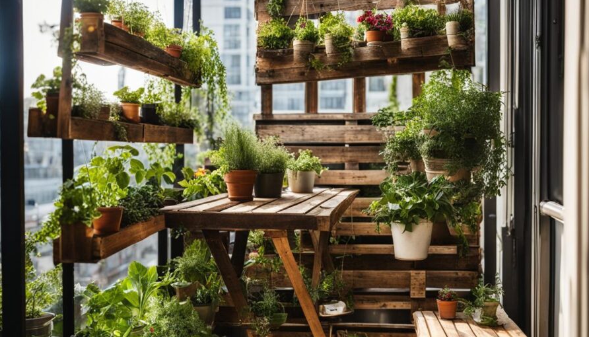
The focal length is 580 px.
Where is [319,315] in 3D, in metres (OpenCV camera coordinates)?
(0.17, 1.04, 4.11)

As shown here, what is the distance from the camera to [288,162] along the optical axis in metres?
3.83

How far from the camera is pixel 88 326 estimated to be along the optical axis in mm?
3257

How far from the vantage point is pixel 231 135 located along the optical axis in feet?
11.3

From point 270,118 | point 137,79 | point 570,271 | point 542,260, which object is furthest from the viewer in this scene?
point 270,118

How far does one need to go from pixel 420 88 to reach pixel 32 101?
278 cm

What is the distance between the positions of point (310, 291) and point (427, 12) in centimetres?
209

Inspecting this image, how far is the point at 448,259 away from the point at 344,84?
5.38ft

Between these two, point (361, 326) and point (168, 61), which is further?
point (361, 326)

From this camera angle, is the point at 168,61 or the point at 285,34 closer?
the point at 168,61

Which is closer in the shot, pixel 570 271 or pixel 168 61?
pixel 570 271

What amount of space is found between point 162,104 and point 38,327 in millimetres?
1429

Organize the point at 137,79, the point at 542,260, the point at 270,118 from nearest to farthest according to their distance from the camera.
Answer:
the point at 542,260
the point at 137,79
the point at 270,118

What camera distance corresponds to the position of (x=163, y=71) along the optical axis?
343 cm

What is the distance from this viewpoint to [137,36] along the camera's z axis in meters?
3.01

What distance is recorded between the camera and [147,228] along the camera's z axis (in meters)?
2.96

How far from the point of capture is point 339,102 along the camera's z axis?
486 cm

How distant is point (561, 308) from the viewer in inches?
115

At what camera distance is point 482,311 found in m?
3.32

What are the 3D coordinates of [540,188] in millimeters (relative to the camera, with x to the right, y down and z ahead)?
(1375, 113, 3239)

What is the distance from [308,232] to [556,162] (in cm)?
187

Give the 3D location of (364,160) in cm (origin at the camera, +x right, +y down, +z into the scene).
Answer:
(54, -6, 451)

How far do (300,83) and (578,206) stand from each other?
3090 millimetres
